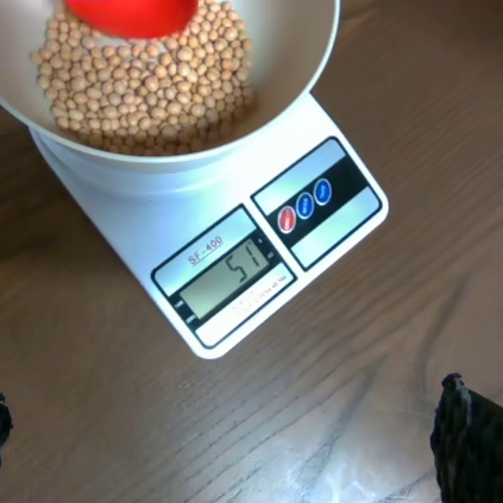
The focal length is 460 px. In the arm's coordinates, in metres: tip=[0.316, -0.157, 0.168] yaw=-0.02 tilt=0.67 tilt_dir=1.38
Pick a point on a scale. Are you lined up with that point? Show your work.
Scale: pixel (249, 266)
Going straight down, the gripper lands at: (184, 369)
Error right in the picture ≈ 0.036 m
Error up in the picture ≈ 0.059 m
Picture right, in the arm's axes = (cos(yaw), sin(yaw)) = (cos(-0.02), sin(-0.02)) = (1.000, -0.020)
Picture up, in the arm's axes = (-sin(yaw), cos(yaw)) = (0.020, 1.000)
Move = error right × picture right + error up × picture up = 0.036 × (1.000, -0.020) + 0.059 × (0.020, 1.000) = (0.037, 0.058) m
New position = tip + move = (0.316, -0.157) + (0.037, 0.058) = (0.353, -0.099) m
Distance to move = √(0.037² + 0.058²) = 0.069 m
Lined up (within 0.02 m)? 0.069 ≥ 0.02, so no
